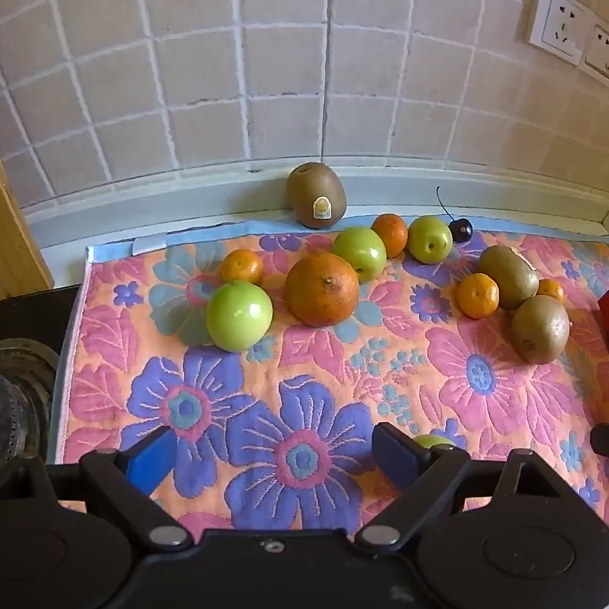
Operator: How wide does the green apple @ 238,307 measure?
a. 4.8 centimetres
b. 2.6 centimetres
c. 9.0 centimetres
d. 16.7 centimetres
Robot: a
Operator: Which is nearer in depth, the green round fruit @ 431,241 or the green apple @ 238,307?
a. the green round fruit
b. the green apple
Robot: b
